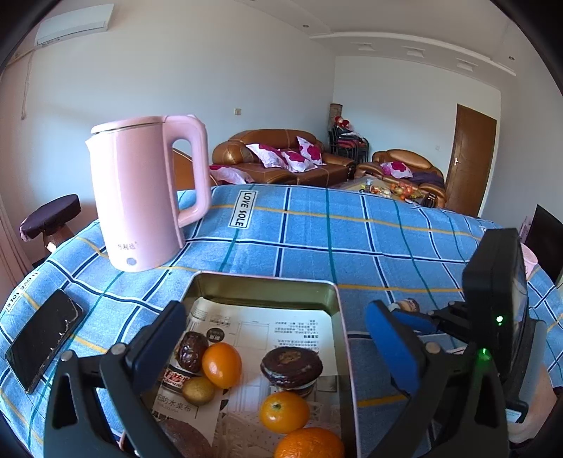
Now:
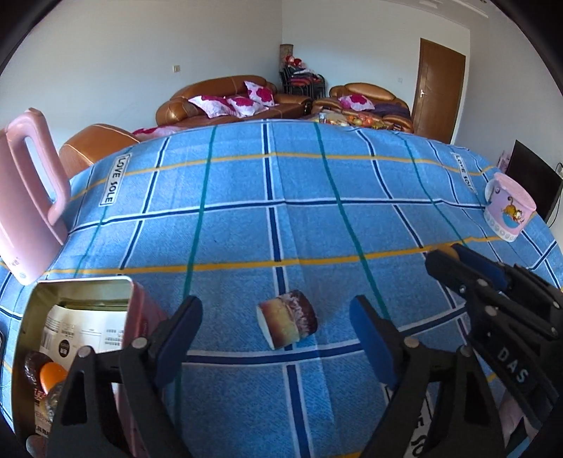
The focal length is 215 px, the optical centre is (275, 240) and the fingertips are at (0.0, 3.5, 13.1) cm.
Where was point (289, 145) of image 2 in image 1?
[380, 215]
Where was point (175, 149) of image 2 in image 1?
[298, 200]
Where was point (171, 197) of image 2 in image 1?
[303, 236]
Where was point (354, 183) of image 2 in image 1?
[419, 247]
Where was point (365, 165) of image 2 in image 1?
[425, 235]
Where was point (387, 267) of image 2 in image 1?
[441, 297]
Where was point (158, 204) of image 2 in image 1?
[293, 239]
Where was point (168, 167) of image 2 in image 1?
[295, 212]
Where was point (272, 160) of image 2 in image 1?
[371, 224]
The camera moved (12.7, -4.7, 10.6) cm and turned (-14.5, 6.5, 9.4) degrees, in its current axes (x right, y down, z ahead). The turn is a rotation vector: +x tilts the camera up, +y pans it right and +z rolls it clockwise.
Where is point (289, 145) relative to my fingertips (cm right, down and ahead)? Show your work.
Match in image 1: (380, 215)
Lens distortion: too large to triangulate
Depth ≈ 27.8 cm
Right of the camera ≈ 2.0 cm
Down from the camera ≈ -13.3 cm
Offset = (right, down, depth) - fingertips = (2.0, -13.3, 27.8) - (0.0, 3.5, 13.1) = (2.0, -16.8, 14.7) cm
If I closed now, would that point be between the fingertips? no
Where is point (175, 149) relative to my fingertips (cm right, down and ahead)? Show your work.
Match in image 1: (298, 200)
Lens distortion: too large to triangulate
Depth ≈ 27.2 cm
Right of the camera ≈ -14.7 cm
Down from the camera ≈ -13.4 cm
Offset = (right, down, depth) - fingertips = (-14.7, -13.4, 27.2) - (0.0, 3.5, 13.1) = (-14.7, -16.9, 14.1) cm
If I closed now, would that point be between the fingertips? no
